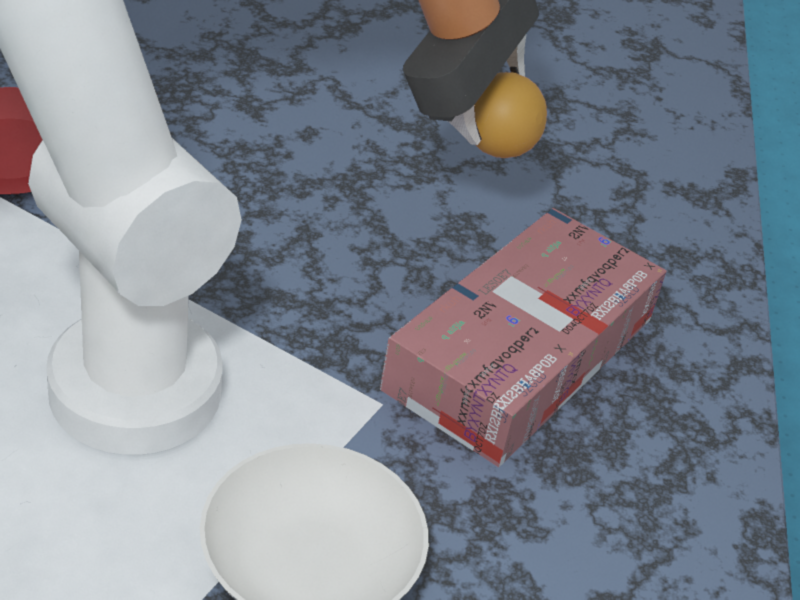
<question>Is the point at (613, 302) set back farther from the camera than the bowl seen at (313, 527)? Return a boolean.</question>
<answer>True</answer>
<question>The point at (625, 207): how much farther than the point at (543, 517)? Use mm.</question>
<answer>284 millimeters.</answer>
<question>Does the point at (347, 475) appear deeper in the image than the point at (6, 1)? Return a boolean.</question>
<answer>True</answer>
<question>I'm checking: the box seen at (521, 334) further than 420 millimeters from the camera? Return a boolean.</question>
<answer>True</answer>
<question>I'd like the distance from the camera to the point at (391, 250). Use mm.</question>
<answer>1120 millimeters.</answer>
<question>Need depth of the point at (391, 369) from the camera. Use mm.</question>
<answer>975 millimeters.</answer>
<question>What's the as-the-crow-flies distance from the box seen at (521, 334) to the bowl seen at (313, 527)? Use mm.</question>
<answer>214 millimeters.</answer>
